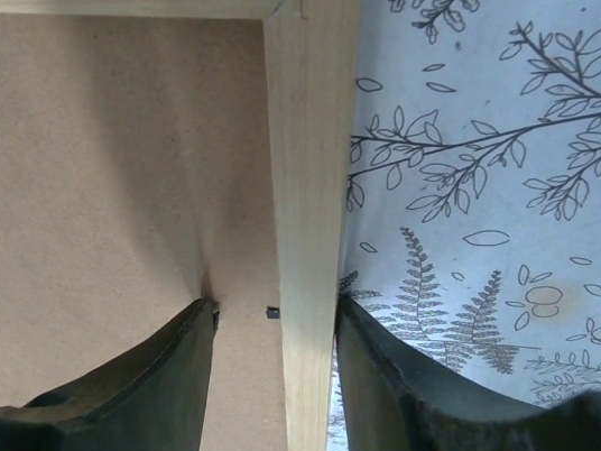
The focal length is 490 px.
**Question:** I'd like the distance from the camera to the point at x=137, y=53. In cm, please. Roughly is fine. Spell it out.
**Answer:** Ten centimetres.

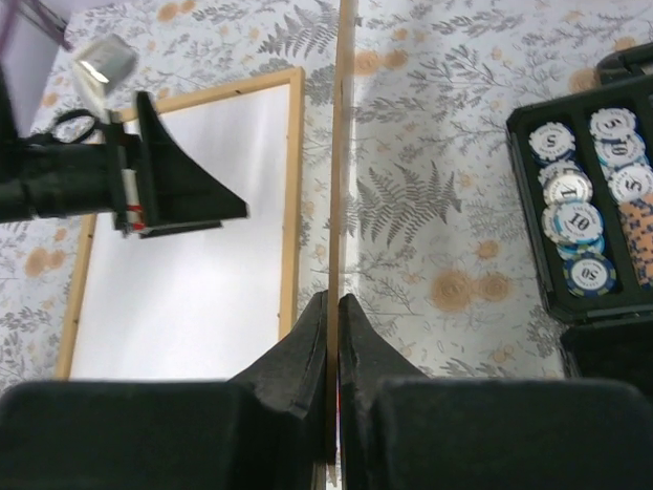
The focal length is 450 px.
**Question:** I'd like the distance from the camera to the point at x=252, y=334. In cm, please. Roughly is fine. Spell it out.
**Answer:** Fifty-three centimetres.

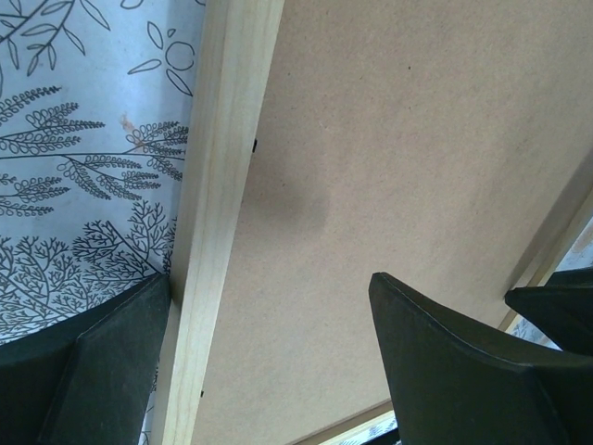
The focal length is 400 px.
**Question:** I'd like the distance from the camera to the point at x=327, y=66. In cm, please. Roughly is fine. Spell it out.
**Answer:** Thirteen centimetres.

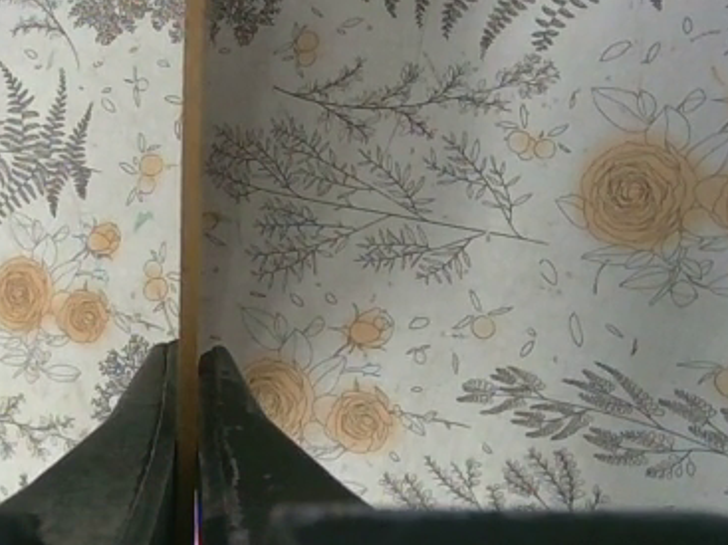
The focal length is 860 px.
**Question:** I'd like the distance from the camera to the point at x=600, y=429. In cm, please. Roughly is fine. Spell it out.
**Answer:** Thirty-five centimetres.

